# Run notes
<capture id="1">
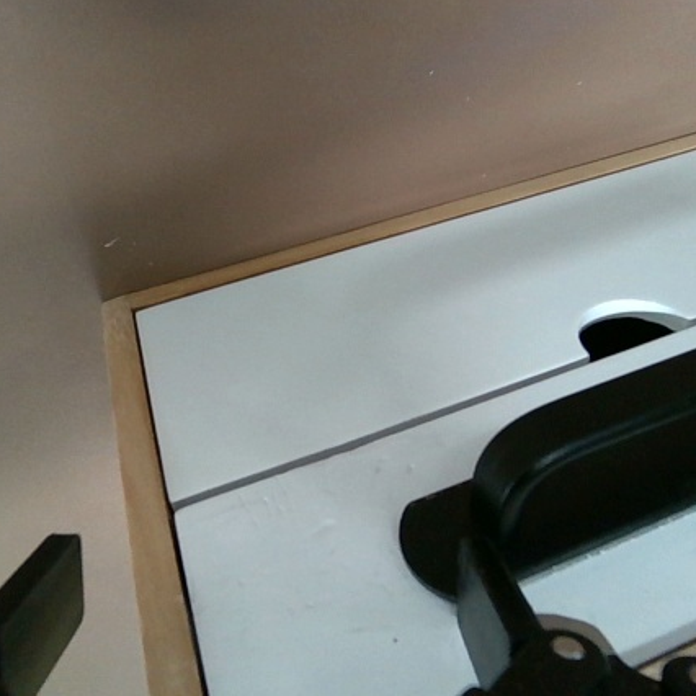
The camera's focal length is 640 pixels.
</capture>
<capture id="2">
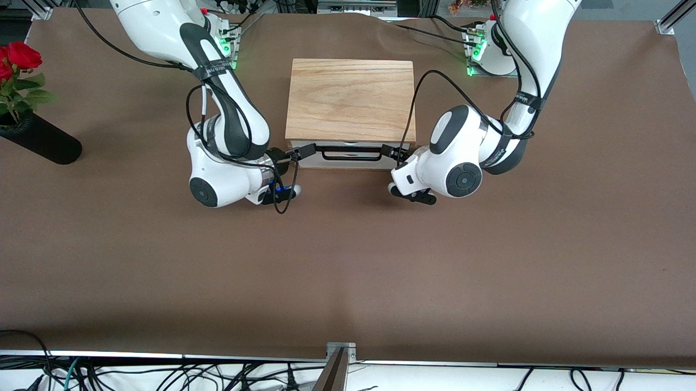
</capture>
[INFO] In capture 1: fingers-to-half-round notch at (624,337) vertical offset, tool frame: 2 inches up
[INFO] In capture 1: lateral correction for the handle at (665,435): right
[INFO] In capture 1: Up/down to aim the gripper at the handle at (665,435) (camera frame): up
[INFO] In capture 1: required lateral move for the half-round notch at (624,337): right
